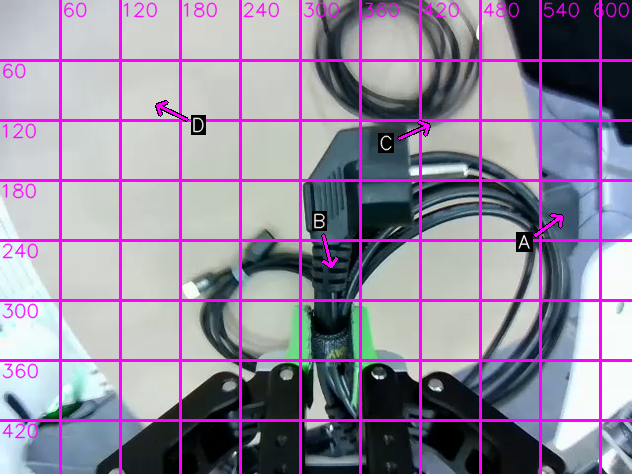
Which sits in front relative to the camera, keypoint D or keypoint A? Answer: Keypoint D
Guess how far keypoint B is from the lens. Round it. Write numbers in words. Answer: Thirteen centimetres
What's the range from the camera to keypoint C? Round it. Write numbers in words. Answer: Thirty-three centimetres
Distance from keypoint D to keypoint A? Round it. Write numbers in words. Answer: One hundred ten centimetres
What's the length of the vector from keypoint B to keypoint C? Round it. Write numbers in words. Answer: Twenty-six centimetres
